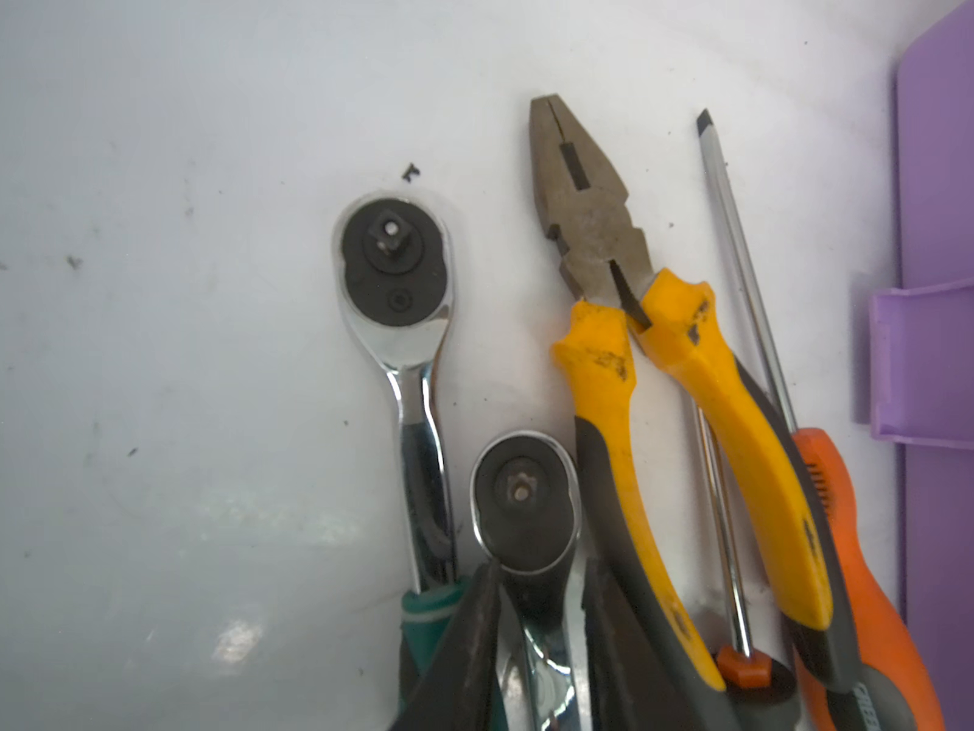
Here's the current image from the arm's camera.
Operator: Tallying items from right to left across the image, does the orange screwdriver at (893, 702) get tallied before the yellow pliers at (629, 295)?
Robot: Yes
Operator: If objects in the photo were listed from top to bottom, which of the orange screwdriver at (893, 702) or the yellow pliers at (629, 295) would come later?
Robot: The orange screwdriver
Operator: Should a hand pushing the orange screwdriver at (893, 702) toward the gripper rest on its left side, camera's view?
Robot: No
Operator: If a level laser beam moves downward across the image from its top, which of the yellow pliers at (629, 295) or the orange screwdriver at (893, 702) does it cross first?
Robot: The yellow pliers
